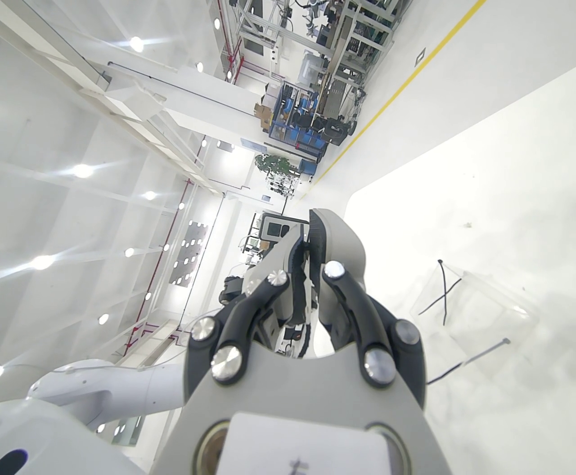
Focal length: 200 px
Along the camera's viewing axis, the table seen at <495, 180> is 28.1 centimetres out.
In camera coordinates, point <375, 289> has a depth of 45.8 centimetres.
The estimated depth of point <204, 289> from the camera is 667.4 centimetres.
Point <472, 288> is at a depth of 26.3 centimetres.
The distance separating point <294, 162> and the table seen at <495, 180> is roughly 569.7 centimetres.
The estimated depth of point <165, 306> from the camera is 650.0 centimetres.
